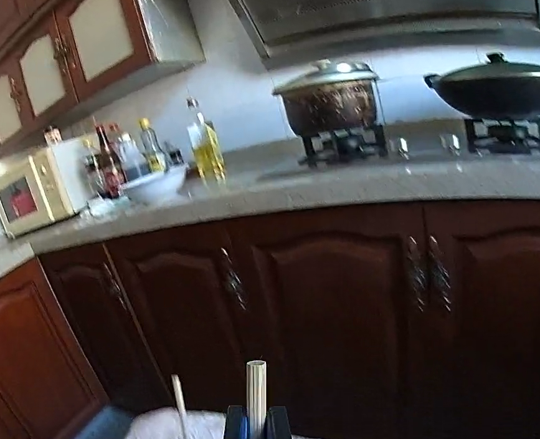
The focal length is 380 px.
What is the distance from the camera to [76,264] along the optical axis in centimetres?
106.5

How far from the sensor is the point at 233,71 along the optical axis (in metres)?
1.27

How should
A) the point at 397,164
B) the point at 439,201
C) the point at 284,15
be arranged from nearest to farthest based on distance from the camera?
the point at 439,201, the point at 397,164, the point at 284,15

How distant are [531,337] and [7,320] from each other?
4.680 feet

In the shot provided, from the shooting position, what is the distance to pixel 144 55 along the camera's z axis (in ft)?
3.47

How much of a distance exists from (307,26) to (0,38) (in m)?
1.20

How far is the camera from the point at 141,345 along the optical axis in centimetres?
107.5

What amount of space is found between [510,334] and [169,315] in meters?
0.82

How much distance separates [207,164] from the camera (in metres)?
1.18

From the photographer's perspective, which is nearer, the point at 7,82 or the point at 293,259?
the point at 293,259

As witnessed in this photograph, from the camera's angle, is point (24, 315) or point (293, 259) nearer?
point (293, 259)

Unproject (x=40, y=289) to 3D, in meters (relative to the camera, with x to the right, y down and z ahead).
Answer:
(-0.783, 0.197, 1.137)

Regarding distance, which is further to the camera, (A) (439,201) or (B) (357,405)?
(B) (357,405)

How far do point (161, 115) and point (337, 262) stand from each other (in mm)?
1014

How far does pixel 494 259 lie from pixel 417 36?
2.337ft

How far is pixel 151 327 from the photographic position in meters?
1.02

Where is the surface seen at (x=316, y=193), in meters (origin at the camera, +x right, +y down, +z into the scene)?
(0.082, -0.048, 0.686)

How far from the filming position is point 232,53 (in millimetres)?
1250

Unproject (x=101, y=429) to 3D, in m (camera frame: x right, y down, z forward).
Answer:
(-0.678, 0.802, 1.248)

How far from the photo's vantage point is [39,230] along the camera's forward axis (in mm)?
1325

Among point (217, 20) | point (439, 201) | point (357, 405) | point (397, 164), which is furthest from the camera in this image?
point (217, 20)

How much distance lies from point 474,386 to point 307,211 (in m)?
0.51

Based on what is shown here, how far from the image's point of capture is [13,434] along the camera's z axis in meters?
0.93
